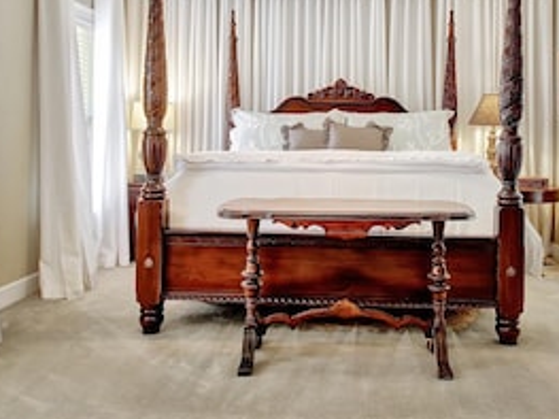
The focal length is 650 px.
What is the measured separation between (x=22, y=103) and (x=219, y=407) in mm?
2612

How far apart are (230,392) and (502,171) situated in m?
1.76

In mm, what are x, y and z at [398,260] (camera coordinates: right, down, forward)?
(650, 266, 3506)

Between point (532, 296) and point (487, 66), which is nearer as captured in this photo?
point (532, 296)

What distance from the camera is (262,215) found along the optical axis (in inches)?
115

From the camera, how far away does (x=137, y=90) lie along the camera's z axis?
229 inches

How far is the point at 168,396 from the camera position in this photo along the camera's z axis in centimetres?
282

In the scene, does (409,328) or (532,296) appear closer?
(409,328)

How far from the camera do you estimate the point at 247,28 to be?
19.2 feet

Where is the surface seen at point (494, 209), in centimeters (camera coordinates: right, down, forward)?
(122, -1, 361)

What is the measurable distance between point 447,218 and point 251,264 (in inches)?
37.8

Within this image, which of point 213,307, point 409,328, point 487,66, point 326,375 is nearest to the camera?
point 326,375

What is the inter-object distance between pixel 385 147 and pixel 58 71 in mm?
2597

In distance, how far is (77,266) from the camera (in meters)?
4.57

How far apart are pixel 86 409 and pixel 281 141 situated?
319 centimetres

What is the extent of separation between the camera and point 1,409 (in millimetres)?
2729

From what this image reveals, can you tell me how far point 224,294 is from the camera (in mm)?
3651

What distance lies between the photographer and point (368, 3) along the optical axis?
18.8ft

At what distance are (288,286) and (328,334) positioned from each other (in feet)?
1.14

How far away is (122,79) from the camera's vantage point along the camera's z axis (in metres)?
5.32

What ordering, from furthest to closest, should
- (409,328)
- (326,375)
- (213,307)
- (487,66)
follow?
(487,66) > (213,307) > (409,328) > (326,375)

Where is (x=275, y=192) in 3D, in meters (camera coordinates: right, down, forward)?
(-0.02, -0.11, 3.85)

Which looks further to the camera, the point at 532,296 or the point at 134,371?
the point at 532,296
